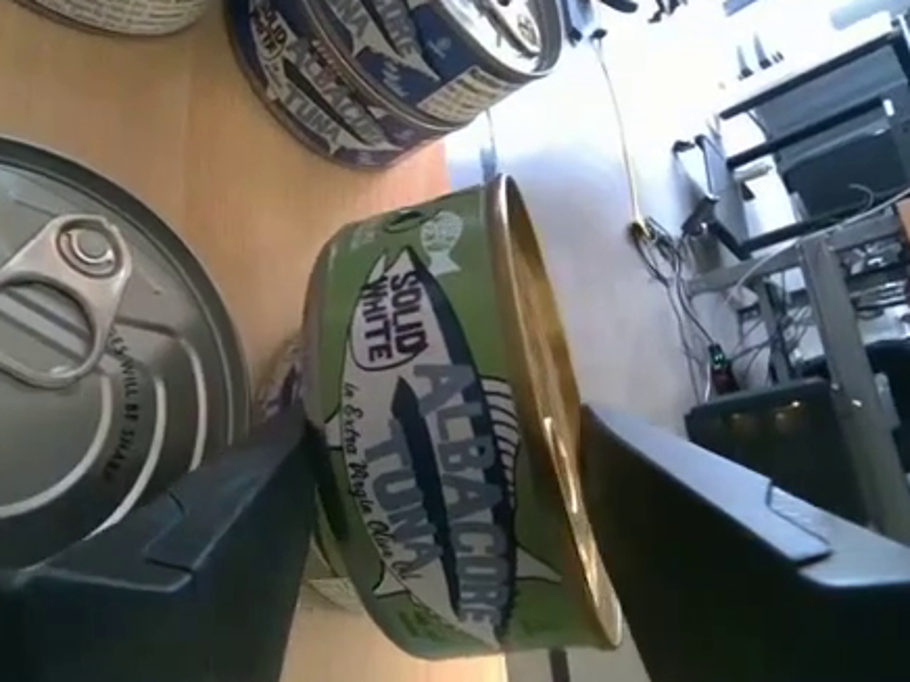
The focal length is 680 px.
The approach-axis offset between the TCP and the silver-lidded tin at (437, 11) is 3 in.
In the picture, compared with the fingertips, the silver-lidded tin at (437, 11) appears higher.
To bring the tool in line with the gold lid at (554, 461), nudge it right.
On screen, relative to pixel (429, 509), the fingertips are higher.
